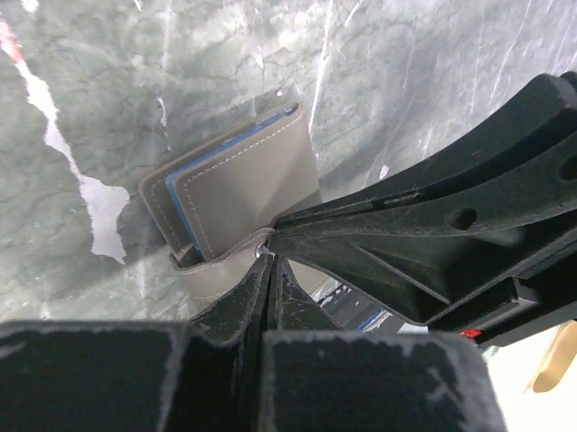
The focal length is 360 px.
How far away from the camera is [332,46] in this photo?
0.177m

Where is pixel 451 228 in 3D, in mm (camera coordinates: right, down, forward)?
(55, 4, 120)

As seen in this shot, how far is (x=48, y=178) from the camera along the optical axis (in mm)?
118

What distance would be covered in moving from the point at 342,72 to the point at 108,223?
135mm

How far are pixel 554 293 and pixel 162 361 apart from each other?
0.142 m

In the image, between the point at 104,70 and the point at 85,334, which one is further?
the point at 104,70

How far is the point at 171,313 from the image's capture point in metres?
0.171

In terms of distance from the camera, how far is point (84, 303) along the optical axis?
14.2cm

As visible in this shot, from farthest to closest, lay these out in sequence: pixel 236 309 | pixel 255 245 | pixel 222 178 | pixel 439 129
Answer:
pixel 439 129 → pixel 255 245 → pixel 222 178 → pixel 236 309

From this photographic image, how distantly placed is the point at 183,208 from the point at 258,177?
3.5 cm

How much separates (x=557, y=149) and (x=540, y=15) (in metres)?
0.303

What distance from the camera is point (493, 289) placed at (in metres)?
0.134

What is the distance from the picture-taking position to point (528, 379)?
0.774 meters

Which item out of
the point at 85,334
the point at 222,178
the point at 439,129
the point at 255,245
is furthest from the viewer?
the point at 439,129

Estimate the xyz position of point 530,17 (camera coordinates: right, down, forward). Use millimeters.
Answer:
(210, -172, 309)

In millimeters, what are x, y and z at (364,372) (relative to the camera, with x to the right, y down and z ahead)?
(7, 14, 32)

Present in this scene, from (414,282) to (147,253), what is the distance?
11.4 centimetres

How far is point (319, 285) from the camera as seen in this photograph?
0.235 metres

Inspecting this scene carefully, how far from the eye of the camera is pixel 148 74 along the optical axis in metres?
0.127

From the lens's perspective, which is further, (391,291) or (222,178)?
(391,291)

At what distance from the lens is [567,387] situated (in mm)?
799

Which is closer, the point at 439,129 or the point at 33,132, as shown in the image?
the point at 33,132

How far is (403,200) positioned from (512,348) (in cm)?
70.5
